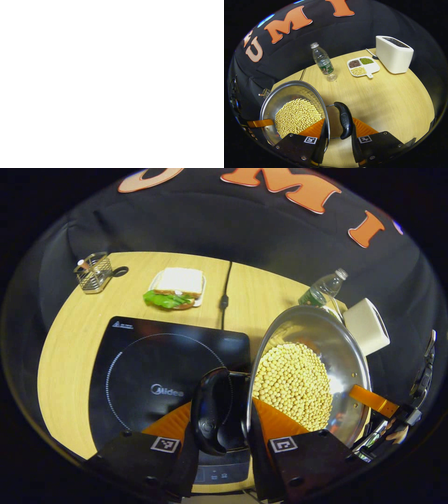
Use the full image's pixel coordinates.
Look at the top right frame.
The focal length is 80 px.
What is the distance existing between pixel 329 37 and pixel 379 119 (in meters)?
0.61

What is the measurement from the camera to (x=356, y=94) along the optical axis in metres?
0.29

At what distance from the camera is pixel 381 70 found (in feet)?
1.09

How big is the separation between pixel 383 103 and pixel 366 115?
84 mm

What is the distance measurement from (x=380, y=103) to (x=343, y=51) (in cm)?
51.3

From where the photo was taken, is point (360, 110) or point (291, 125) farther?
point (360, 110)

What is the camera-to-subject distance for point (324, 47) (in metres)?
0.51

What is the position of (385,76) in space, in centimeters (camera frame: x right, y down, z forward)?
(23.8, -4.5, 30.4)

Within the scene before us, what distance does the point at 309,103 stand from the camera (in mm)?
216

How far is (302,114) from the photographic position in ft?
0.63

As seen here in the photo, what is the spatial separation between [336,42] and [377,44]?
304mm

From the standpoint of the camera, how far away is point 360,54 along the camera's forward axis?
1.561 feet

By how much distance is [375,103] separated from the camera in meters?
0.24

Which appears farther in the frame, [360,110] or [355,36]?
[355,36]

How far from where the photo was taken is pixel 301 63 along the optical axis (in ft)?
1.94

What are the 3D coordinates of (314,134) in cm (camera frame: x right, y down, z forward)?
(-2.9, 7.7, 7.7)

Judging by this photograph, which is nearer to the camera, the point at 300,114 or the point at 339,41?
the point at 300,114
